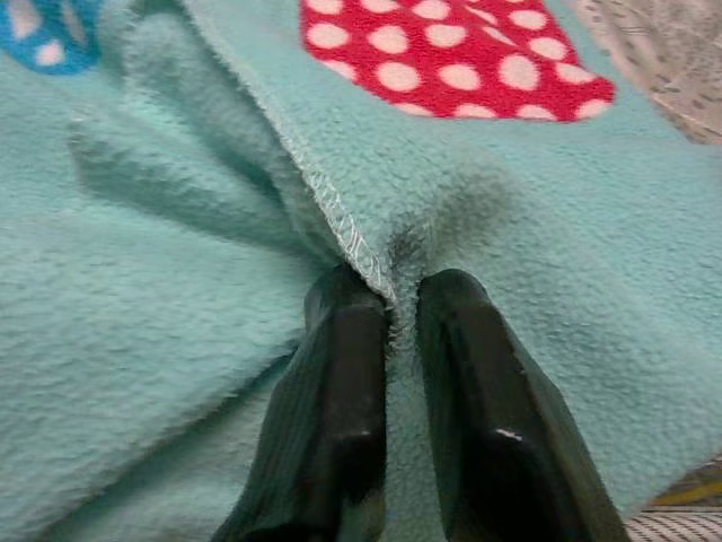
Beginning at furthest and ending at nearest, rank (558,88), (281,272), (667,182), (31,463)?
(558,88), (667,182), (281,272), (31,463)

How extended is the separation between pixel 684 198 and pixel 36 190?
15.9cm

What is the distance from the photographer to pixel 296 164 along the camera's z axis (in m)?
0.08

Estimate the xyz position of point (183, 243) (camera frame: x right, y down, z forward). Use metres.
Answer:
(-0.038, -0.005, 0.096)

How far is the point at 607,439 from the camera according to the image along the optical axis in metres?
0.09

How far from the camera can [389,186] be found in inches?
3.46

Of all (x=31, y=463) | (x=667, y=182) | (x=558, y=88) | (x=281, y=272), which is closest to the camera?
(x=31, y=463)

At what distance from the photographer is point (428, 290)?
0.269 feet

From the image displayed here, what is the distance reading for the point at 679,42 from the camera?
0.875 feet

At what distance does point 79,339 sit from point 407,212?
6.3cm

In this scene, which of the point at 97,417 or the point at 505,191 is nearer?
the point at 97,417

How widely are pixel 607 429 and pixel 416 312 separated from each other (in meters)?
0.04

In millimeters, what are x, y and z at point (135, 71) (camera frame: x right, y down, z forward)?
(-52, -45, 105)

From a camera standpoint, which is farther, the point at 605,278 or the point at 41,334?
the point at 605,278

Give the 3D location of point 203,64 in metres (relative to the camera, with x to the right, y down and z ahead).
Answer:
(-0.033, -0.042, 0.095)

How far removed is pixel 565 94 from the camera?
0.524 ft

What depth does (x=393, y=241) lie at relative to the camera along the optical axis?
86 mm

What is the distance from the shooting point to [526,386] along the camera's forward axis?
0.206 feet

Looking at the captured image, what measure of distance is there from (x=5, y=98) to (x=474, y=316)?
0.12 meters

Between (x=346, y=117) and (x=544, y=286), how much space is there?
2.13 inches

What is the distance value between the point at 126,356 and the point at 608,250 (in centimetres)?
10.6

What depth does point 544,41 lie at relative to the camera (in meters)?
0.20
